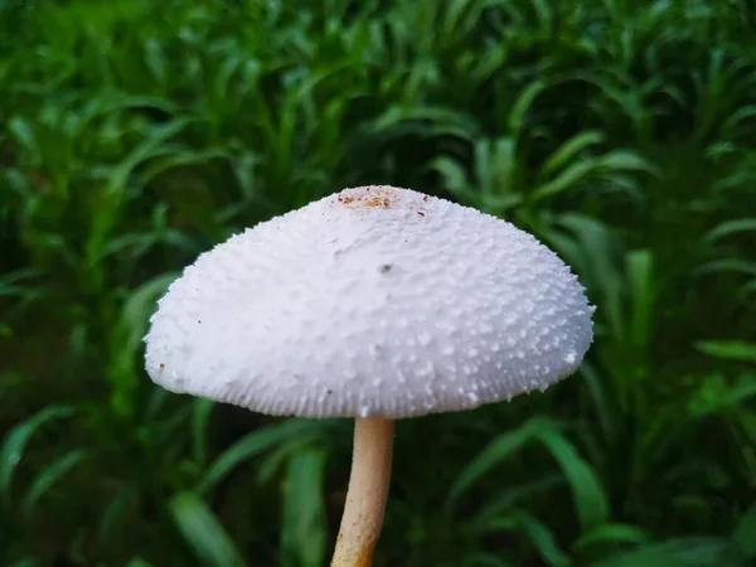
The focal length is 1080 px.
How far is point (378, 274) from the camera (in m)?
0.37
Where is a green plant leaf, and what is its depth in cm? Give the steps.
Pixel: (255, 447)
Endpoints: (197, 488), (320, 422)
Span in the image = sqrt((320 - 197)**2 + (488 - 422)**2) = 140 px
Physical span ~ 7.0 cm
Distance from the camera = focal length * physical span / span in the image = 1080 * 7.0 / 140 = 54.0 cm
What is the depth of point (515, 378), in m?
0.36
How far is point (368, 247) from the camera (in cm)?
37.9
